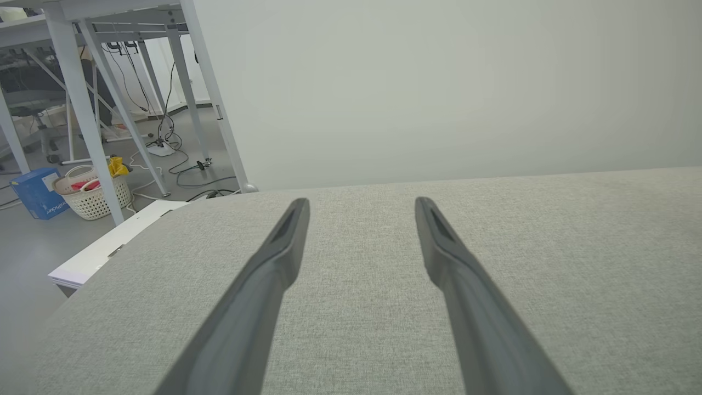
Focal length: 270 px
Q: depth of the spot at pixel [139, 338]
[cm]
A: 22.5 cm
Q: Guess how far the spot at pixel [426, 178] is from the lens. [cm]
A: 67.5 cm
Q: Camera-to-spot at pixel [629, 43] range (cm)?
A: 48.8 cm
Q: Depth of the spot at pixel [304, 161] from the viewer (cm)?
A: 68.3 cm
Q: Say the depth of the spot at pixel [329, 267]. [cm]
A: 27.3 cm
